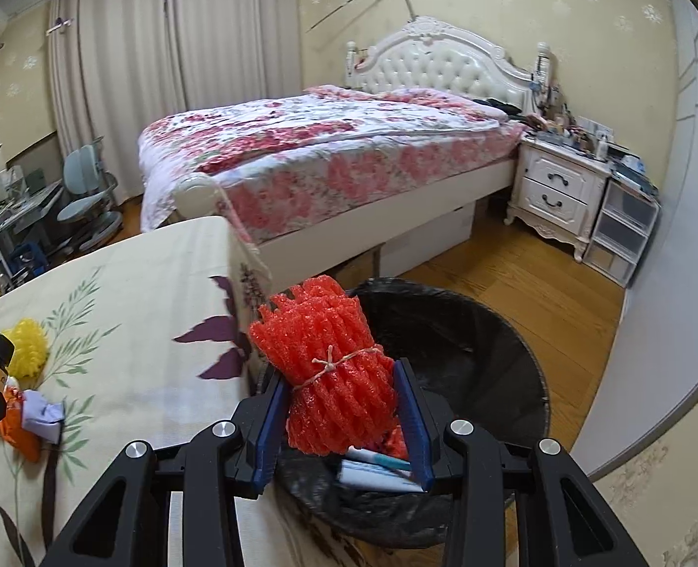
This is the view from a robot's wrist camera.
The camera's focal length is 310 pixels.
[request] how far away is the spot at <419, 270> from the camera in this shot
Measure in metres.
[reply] 1.32
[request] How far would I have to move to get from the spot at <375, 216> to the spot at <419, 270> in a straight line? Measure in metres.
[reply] 0.46
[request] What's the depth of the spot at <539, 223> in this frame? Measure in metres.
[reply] 1.48
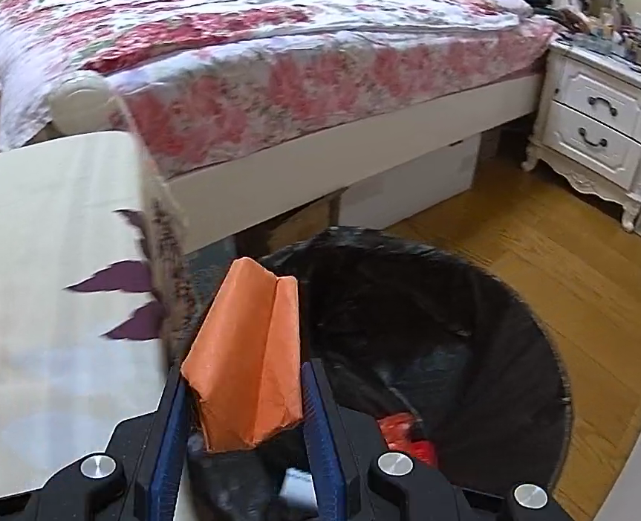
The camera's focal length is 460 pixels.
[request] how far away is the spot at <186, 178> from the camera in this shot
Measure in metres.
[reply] 0.76
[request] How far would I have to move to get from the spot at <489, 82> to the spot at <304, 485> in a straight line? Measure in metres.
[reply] 1.33
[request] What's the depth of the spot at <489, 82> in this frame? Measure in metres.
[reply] 1.27
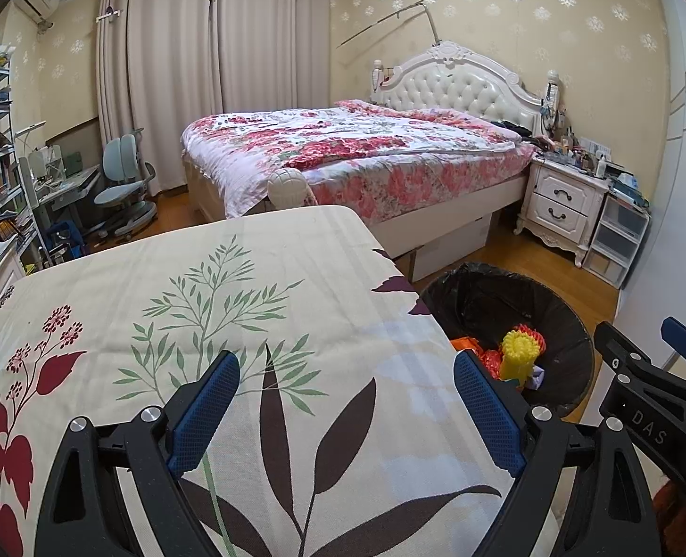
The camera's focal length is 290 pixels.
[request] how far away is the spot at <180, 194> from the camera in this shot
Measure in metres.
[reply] 2.48
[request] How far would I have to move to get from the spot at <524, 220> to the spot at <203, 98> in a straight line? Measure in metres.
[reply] 2.91
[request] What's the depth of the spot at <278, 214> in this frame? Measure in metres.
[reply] 0.43
